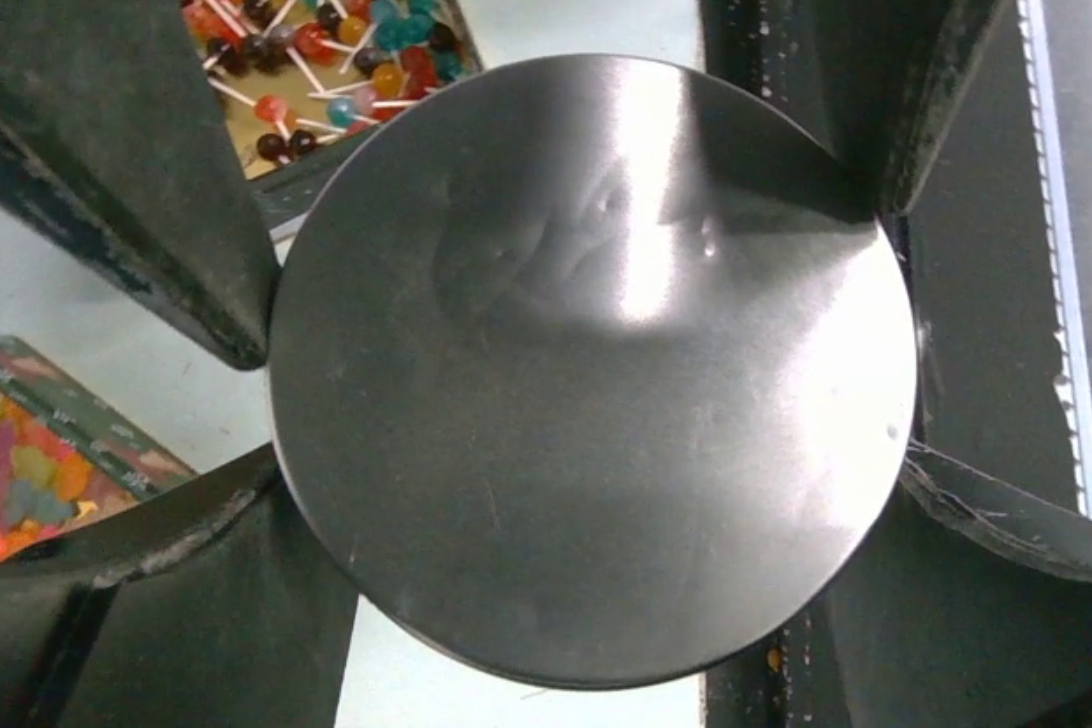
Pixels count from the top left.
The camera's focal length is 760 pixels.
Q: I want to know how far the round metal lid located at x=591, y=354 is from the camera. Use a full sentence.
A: The z-distance from the camera to the round metal lid located at x=591, y=354 is 94 millimetres.
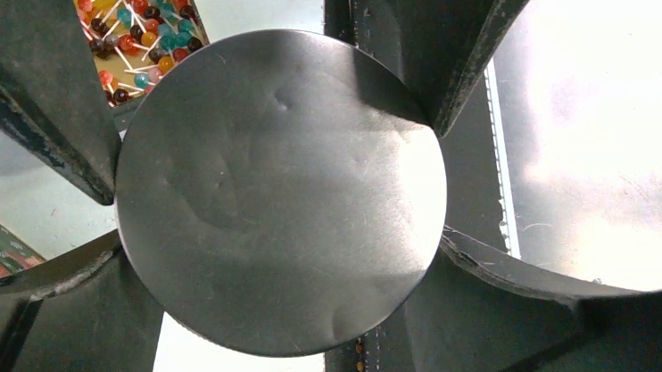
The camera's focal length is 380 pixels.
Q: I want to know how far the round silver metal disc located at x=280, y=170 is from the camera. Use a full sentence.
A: The z-distance from the camera to the round silver metal disc located at x=280, y=170 is 95 millimetres.
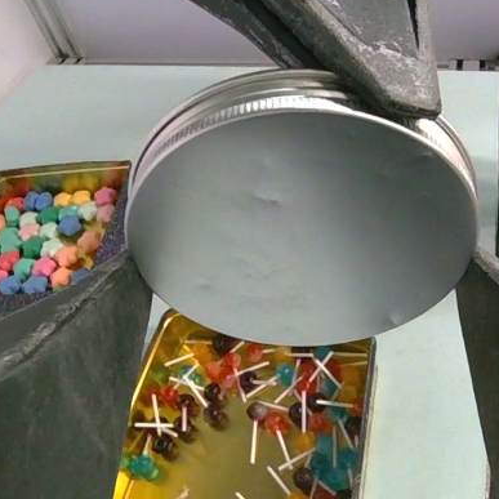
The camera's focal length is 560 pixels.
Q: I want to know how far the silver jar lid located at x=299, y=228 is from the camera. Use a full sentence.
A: The z-distance from the camera to the silver jar lid located at x=299, y=228 is 121 millimetres.
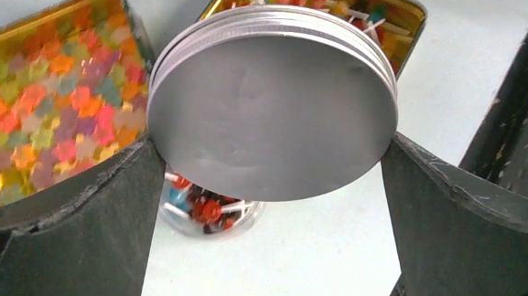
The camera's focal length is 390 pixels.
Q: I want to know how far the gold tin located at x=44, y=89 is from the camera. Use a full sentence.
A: The z-distance from the camera to the gold tin located at x=44, y=89 is 373 millimetres.
